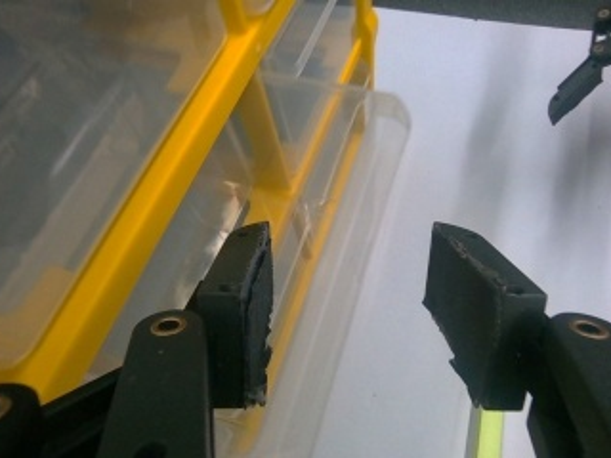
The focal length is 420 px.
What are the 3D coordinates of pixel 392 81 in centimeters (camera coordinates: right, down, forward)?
(8.5, -14.4, 40.1)

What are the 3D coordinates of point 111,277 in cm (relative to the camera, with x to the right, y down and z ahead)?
(-5.1, 1.3, 11.0)

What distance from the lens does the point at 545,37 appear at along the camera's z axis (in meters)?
0.398

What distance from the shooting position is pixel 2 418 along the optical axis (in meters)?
0.052

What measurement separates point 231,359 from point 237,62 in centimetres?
10.3

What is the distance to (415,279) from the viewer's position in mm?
315

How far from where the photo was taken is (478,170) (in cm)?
34.7

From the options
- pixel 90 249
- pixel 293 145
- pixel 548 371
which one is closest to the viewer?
pixel 548 371

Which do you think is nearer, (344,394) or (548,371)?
(548,371)

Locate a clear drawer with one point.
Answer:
(331, 191)

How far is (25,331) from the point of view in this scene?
89 mm

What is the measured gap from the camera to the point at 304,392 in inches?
11.35

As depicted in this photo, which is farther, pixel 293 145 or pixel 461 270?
pixel 293 145

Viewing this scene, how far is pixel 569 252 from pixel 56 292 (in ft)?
1.086

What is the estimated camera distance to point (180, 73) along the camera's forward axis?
13.3 centimetres

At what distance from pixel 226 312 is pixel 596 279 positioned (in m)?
0.319

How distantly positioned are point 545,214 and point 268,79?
0.266m

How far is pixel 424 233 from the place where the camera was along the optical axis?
330mm
